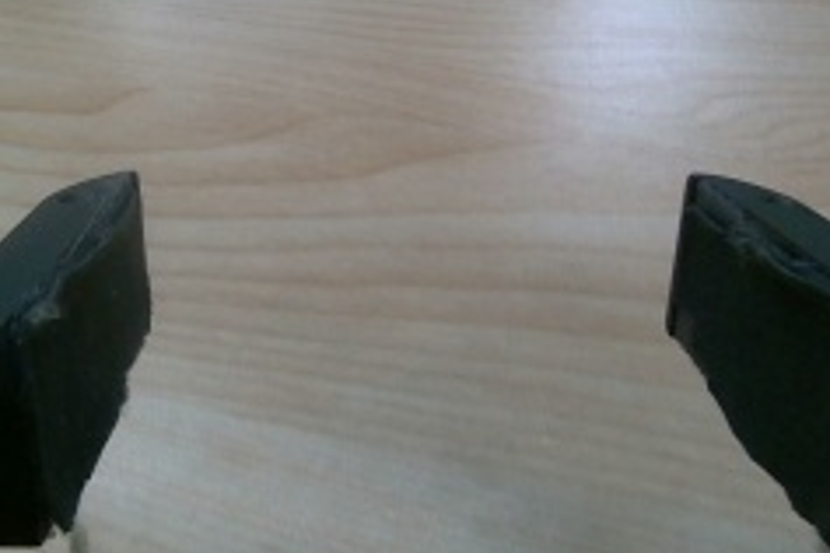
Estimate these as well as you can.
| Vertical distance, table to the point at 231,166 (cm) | 0.0 |
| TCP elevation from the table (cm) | 4.6 |
